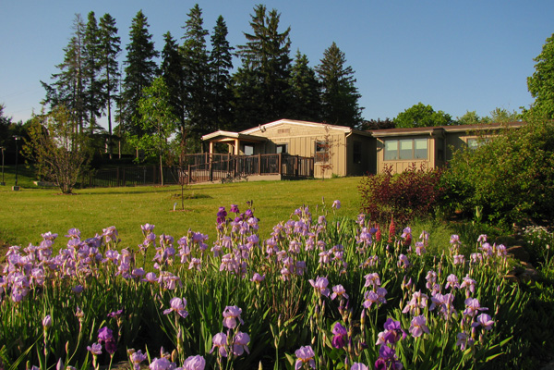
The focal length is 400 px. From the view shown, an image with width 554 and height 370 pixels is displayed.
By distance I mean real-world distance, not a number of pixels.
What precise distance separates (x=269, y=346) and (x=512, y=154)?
8.61 m

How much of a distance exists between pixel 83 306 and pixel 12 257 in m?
0.78

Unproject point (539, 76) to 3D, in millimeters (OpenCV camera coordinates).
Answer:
(19056, -7870, 29297)

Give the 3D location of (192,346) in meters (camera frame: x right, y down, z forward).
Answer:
(-0.50, 0.96, 2.41)

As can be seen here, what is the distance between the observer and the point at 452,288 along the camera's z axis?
275cm

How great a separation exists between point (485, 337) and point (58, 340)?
2.49 meters

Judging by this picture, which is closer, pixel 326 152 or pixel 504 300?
pixel 504 300

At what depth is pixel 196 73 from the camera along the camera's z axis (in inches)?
1661

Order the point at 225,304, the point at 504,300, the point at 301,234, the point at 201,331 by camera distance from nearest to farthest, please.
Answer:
the point at 201,331 → the point at 225,304 → the point at 504,300 → the point at 301,234

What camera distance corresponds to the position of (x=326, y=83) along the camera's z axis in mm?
49594

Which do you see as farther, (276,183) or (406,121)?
(406,121)

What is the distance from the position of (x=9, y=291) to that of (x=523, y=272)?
5532 millimetres

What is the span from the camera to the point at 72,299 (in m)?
2.84

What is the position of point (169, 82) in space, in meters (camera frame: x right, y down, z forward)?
(-10.86, -10.30, 40.78)

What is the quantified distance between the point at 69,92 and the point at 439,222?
147 feet

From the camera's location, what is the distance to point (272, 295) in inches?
117

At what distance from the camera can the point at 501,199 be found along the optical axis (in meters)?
8.73

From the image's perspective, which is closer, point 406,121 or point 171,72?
point 171,72

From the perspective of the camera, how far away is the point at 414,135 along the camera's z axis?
22594mm

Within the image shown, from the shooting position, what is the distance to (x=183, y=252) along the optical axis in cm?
321

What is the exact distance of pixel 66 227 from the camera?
8.60 metres

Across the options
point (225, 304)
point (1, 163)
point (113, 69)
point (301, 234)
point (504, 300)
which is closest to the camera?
point (225, 304)

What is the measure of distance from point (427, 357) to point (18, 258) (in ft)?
9.06
